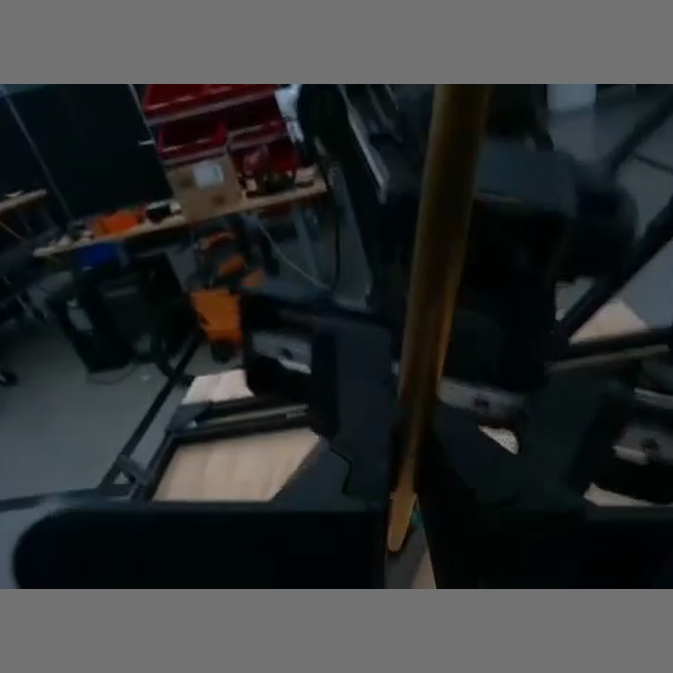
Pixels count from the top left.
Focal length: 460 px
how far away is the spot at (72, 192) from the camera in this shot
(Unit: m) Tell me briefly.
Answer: Maybe 4.01 m.
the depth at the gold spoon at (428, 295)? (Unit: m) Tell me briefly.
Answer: About 0.07 m from the camera.
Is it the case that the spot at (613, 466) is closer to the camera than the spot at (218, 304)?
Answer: yep
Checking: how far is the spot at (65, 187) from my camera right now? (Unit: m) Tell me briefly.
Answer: Its depth is about 3.99 m.
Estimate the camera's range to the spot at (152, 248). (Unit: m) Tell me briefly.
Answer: It's about 2.88 m away.
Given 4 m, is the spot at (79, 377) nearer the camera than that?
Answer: yep
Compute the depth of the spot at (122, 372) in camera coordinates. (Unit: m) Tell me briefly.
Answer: It's about 2.78 m away.
